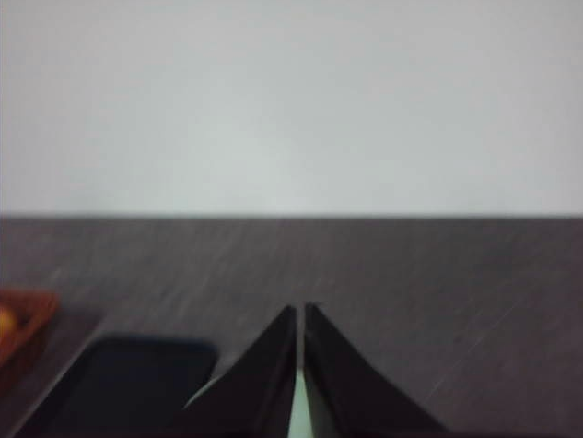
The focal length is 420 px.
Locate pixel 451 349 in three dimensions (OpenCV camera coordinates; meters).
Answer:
(0.178, 0.146, 0.463)

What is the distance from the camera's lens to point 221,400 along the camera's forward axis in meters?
0.075

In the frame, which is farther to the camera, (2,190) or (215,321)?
(2,190)

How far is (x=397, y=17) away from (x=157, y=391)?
22.84 inches

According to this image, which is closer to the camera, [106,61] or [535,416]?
[535,416]

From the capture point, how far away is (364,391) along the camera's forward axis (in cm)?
7.8

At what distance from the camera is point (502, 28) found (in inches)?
23.00

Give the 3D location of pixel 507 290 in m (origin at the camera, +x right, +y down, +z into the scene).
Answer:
(0.281, 0.093, 0.539)

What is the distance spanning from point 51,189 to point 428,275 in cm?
74.4

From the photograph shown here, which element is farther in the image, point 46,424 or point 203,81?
point 203,81

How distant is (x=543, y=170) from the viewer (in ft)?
2.151

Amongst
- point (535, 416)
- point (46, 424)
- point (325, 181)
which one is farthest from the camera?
point (325, 181)

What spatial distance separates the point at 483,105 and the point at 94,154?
0.686 meters

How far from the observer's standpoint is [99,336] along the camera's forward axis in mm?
537

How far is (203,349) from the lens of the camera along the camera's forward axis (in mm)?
491

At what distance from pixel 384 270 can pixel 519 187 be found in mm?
278

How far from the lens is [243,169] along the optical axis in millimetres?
753

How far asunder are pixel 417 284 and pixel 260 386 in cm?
52.1

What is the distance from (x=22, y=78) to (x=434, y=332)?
799mm

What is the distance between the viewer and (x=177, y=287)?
2.016 feet

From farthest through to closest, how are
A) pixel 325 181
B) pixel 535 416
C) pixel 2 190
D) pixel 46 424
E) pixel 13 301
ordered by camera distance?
pixel 2 190 > pixel 325 181 > pixel 13 301 > pixel 46 424 > pixel 535 416

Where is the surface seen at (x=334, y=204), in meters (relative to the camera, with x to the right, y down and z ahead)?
(0.078, -0.027, 0.750)

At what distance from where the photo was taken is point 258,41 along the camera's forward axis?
652 mm
